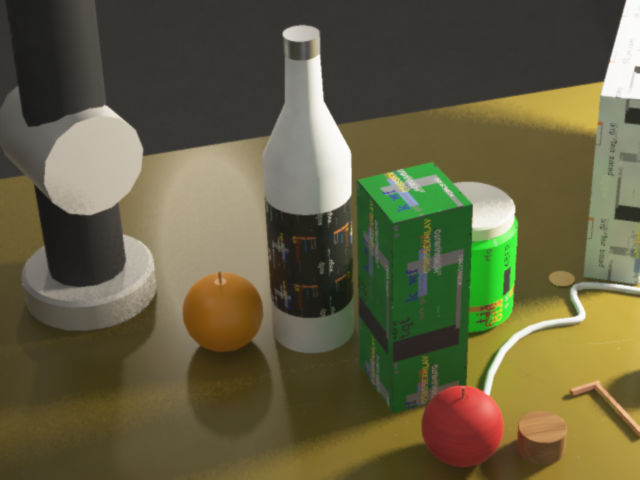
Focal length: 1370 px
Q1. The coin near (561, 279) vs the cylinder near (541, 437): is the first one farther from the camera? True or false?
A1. True.

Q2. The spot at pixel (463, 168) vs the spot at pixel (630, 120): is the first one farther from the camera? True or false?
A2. True.

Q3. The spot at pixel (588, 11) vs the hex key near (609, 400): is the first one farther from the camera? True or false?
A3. True.

